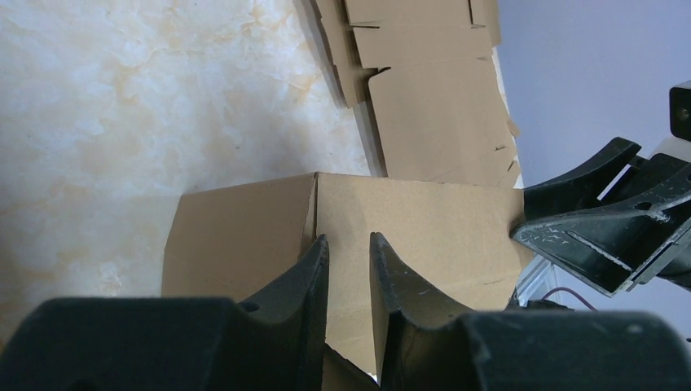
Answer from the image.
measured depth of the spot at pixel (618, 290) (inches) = 9.5
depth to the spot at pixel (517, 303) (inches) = 30.8
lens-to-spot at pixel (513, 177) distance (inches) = 29.9
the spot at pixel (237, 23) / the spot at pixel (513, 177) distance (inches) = 24.5
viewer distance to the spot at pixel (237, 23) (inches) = 15.8
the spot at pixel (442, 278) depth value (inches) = 8.1
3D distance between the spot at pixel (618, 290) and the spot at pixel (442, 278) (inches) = 5.4
